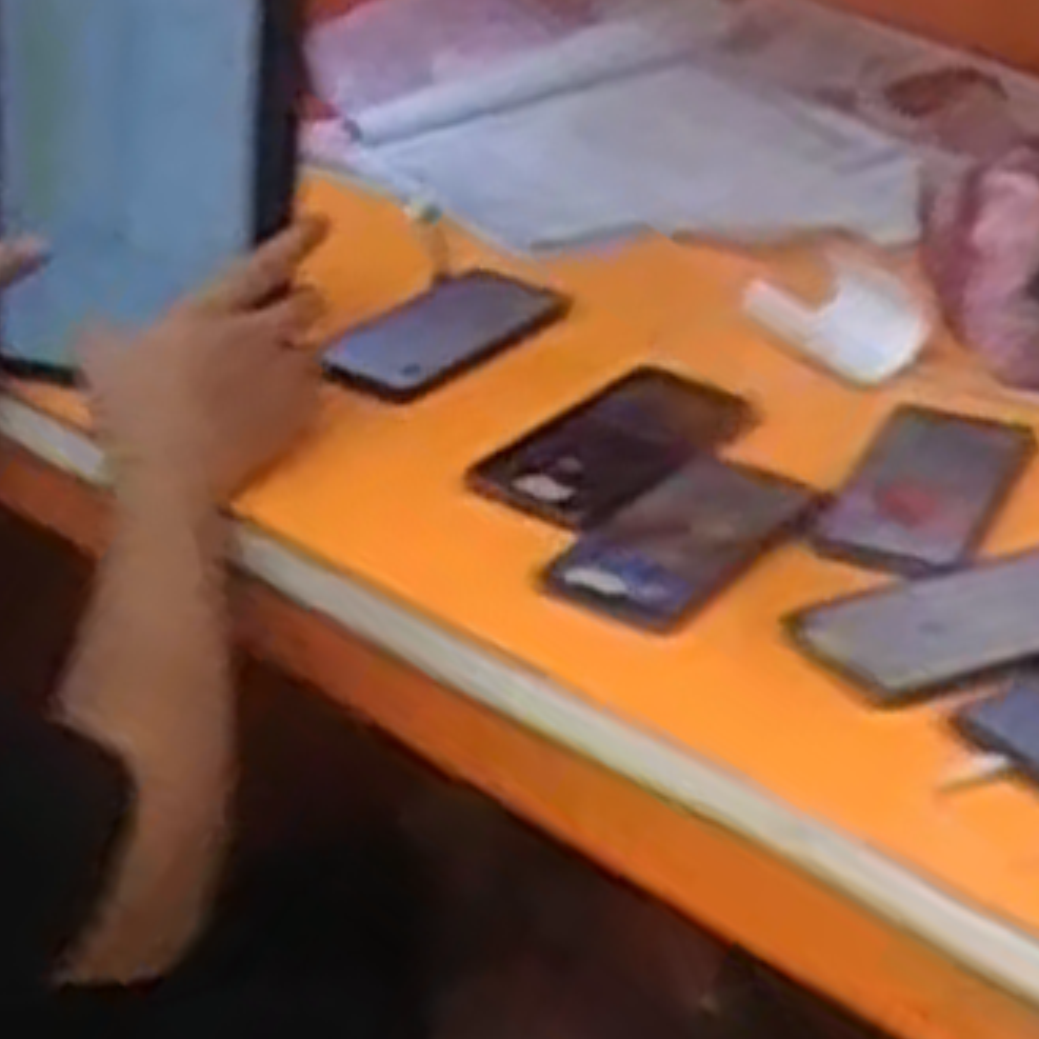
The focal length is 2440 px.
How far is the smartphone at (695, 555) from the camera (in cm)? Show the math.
Opposite edges: (541, 583), (816, 496)
Real size across the view ≈ 13.8 cm
Size in the image = √((816 − 541)² + (583 − 496)²) = 288 px
Depth = focal length × real size ÷ size in the image = 2440 × 13.8 ÷ 288 = 116.9 cm
